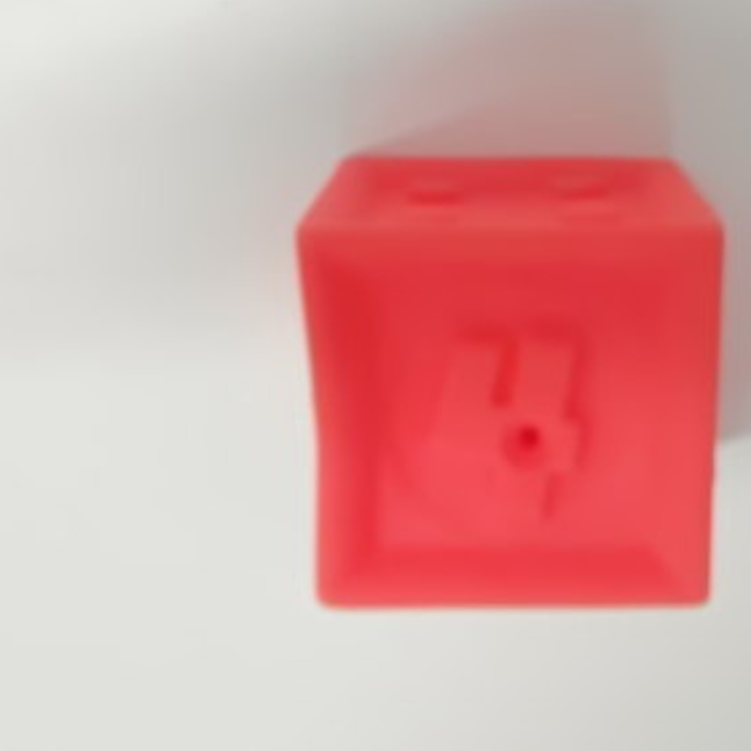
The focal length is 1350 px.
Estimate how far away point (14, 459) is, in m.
0.24
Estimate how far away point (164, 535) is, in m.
0.24
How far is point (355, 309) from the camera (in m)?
0.17
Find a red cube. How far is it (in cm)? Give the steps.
Position in the image: (513, 312)
Endpoints: (315, 382), (717, 382)
Size in pixels = 717 − 315 = 402 px
True size ≈ 5.3 cm
Distance = focal length × true size ÷ size in pixels = 1350 × 5.3 ÷ 402 = 17.8 cm
